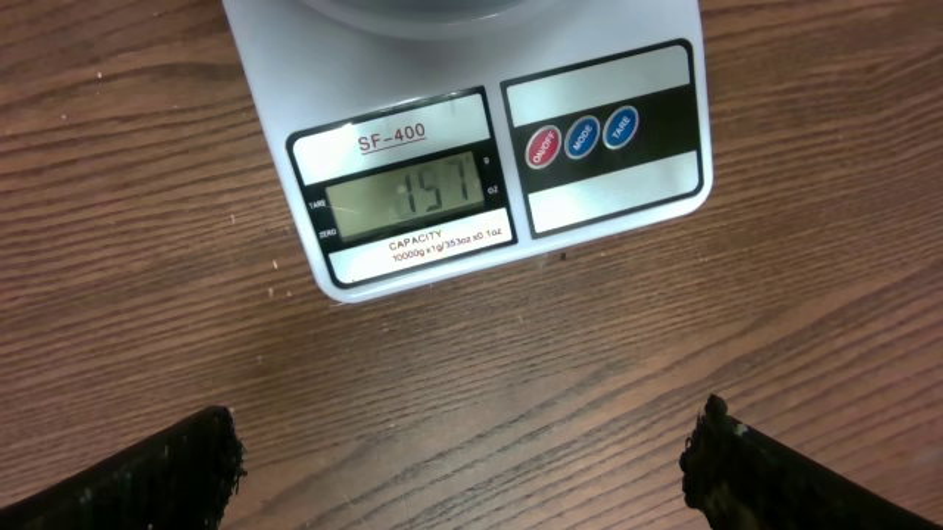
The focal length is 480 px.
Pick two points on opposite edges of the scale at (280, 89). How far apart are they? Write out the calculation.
Actual size ≈ 15.5 cm
Opposite edges: (271, 151), (712, 151)
Apparent size = 712 - 271 = 441 px
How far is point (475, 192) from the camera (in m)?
0.168
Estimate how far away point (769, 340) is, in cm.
20.9
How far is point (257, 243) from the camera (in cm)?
18.0
